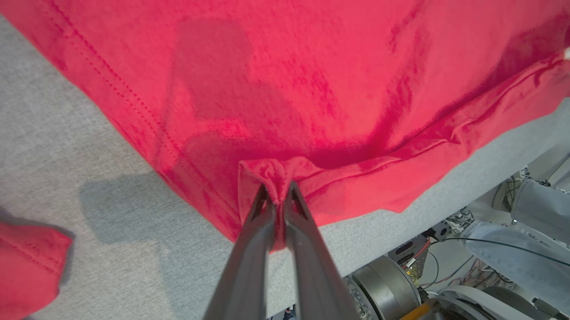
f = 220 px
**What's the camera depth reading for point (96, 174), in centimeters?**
11.9 cm

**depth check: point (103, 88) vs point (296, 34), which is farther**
point (296, 34)

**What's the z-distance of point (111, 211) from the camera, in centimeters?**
12.8 cm

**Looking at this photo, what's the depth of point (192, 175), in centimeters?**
13.3 cm

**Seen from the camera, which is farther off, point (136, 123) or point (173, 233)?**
point (173, 233)

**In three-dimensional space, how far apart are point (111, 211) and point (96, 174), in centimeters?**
2.5 cm

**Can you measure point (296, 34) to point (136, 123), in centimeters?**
10.3 cm

